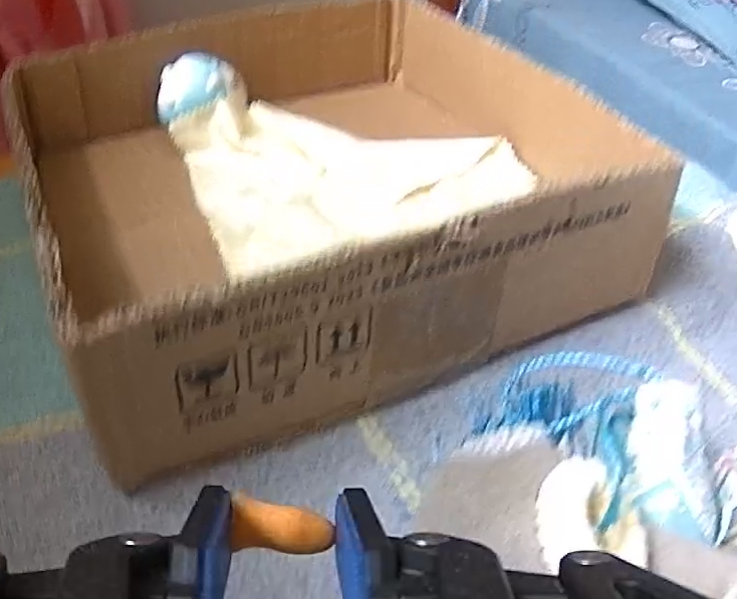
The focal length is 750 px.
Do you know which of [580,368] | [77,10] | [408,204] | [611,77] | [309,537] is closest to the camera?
[309,537]

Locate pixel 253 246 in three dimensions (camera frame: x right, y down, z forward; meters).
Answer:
(-0.049, -0.023, 0.321)

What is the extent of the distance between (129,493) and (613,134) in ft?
0.823

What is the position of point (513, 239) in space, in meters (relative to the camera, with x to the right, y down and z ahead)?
(0.051, -0.021, 0.257)

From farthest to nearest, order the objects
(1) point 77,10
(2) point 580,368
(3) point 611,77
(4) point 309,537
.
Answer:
(3) point 611,77
(1) point 77,10
(2) point 580,368
(4) point 309,537

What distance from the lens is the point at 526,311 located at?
28.9 cm

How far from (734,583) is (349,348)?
14.5 cm

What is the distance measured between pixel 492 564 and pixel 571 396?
206 millimetres

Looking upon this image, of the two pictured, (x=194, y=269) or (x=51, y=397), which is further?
(x=194, y=269)

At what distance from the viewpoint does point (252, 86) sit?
17.15 inches

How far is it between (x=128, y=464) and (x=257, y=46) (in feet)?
0.921

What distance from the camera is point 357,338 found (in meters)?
0.248

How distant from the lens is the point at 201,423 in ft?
0.771

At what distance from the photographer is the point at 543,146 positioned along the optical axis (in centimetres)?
37.0

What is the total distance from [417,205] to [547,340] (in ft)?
0.286

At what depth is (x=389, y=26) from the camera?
0.460m

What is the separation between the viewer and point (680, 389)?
0.230 meters

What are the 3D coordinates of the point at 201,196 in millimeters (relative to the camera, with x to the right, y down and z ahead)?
(-81, -51, 356)

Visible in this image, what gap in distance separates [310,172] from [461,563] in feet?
0.954

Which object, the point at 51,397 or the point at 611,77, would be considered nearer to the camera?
the point at 51,397

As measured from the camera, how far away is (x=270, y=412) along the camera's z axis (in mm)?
250

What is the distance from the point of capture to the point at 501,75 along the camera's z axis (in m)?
0.382

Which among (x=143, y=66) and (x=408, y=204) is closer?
(x=408, y=204)
